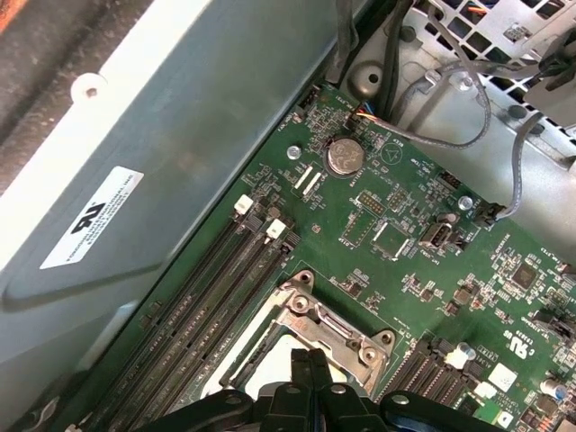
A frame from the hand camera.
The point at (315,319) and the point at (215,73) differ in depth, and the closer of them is the point at (215,73).
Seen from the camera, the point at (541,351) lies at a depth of 7.8 in.
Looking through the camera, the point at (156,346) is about 7.5 in away.
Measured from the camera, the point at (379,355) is 7.5 in away.
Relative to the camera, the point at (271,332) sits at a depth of 7.5 in.
